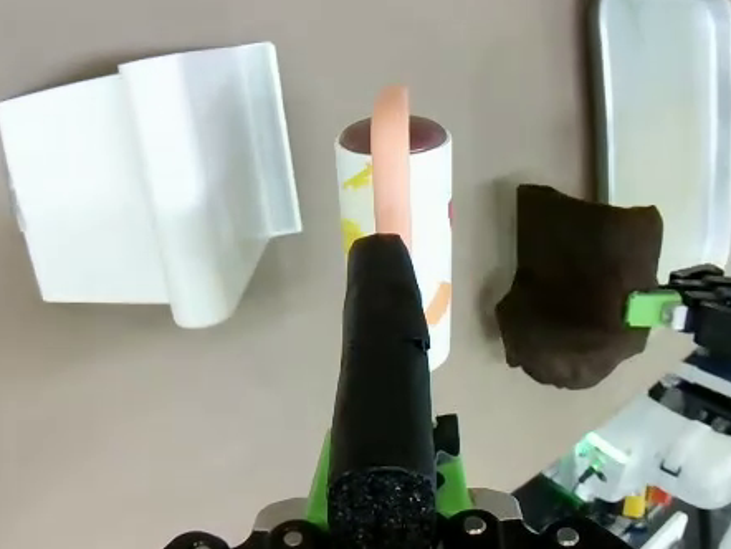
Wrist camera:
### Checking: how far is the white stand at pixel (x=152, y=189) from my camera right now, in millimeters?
218 millimeters

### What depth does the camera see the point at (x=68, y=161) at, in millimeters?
239 millimeters

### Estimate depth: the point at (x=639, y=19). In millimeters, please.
494 millimeters

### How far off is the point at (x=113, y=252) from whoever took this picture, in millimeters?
251 millimeters

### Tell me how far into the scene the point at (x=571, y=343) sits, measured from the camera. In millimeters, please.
410 millimeters

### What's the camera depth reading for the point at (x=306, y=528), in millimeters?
95 millimeters

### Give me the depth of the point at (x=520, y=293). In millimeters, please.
445 millimeters

